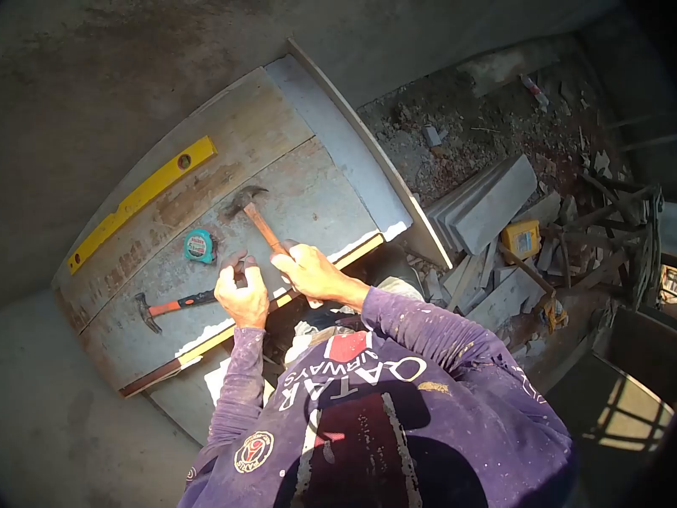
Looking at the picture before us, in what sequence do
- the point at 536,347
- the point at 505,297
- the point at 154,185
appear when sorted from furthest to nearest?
the point at 536,347 → the point at 505,297 → the point at 154,185

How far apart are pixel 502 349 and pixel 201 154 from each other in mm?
624

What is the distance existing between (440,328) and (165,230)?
1.860 feet

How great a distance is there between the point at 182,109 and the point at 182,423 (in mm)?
991

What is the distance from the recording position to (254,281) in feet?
1.337

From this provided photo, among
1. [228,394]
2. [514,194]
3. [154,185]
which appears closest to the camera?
[228,394]

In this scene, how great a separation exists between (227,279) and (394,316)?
10.38 inches

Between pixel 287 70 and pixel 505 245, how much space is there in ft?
4.761

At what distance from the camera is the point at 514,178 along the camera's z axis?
1.013 m

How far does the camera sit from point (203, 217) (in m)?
0.483

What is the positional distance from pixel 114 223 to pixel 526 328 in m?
2.416

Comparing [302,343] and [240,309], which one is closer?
[240,309]

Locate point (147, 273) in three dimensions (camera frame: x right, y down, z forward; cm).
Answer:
(-44.4, 5.0, 48.9)

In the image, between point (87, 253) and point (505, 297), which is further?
point (505, 297)

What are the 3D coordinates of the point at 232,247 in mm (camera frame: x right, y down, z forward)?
(-213, -14, 496)

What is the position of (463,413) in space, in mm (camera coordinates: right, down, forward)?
(116, 141, 180)

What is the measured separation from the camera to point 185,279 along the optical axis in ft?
1.640

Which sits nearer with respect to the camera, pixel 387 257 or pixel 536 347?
pixel 387 257

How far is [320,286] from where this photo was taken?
1.295ft

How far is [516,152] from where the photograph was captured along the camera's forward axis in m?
1.325

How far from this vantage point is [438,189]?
4.455 feet

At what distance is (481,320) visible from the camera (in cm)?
131.2

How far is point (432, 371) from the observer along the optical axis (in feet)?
0.839
